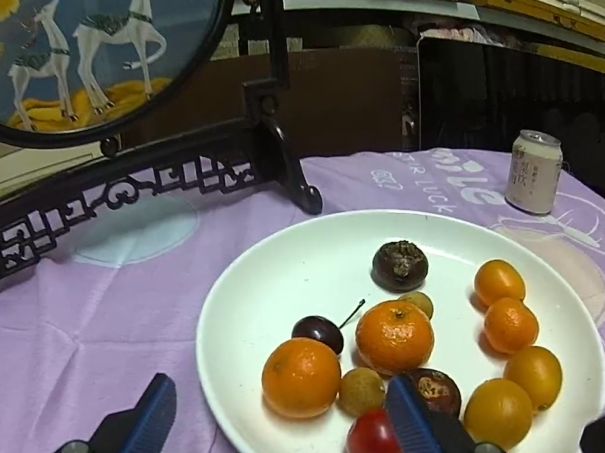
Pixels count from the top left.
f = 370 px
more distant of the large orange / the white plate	the white plate
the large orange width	1.5 in
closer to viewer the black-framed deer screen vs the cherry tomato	the cherry tomato
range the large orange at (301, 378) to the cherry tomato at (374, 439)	1.8 in
